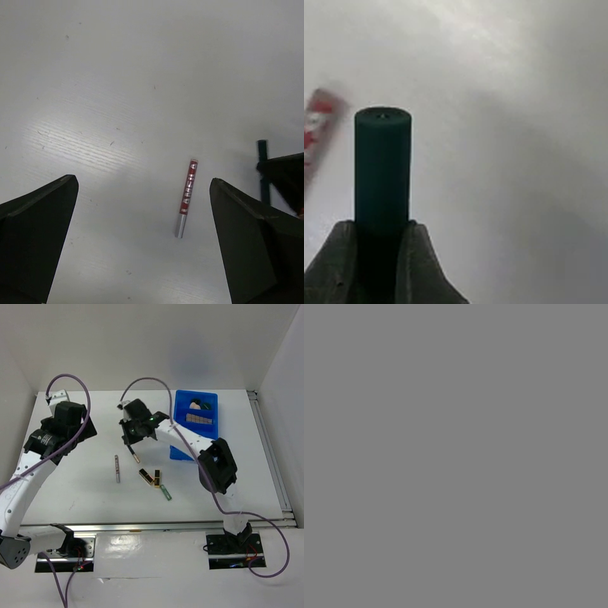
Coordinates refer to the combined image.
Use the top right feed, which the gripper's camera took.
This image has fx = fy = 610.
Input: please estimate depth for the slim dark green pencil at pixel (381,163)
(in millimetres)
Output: ~132 millimetres
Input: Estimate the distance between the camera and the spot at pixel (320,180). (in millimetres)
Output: ~260 millimetres
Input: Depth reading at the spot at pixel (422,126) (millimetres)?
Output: ~248 millimetres
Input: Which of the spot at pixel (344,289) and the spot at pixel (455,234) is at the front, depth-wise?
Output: the spot at pixel (344,289)
